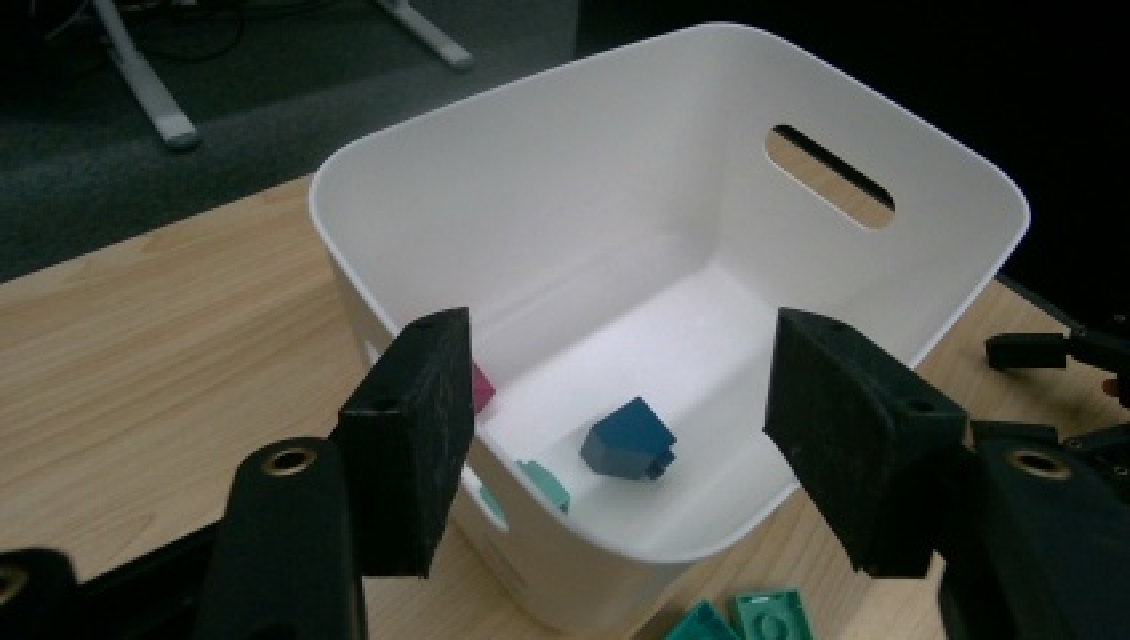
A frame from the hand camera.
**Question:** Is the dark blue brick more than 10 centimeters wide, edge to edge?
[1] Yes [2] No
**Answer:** [2] No

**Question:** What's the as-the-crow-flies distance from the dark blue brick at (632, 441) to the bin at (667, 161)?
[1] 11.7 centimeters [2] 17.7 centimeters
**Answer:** [2] 17.7 centimeters

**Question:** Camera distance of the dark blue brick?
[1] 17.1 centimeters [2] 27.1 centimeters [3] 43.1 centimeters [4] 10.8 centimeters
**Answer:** [2] 27.1 centimeters

